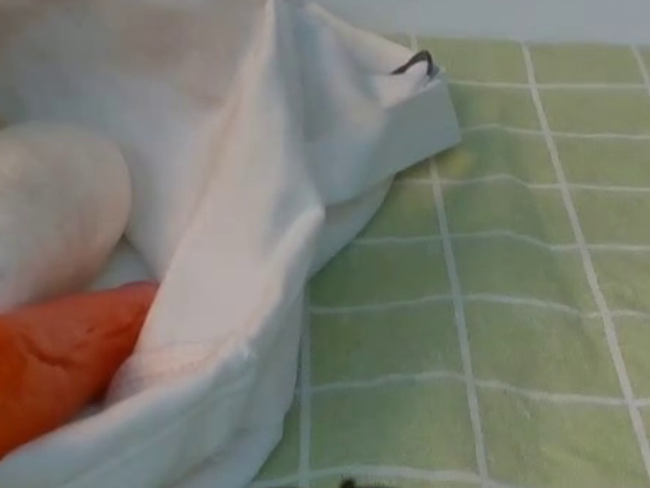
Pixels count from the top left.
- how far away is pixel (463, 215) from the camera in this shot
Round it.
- 48 cm
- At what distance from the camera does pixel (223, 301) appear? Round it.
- 34 cm
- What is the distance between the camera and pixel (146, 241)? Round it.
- 41 cm
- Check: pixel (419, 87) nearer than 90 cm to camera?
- Yes
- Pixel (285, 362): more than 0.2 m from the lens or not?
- Yes
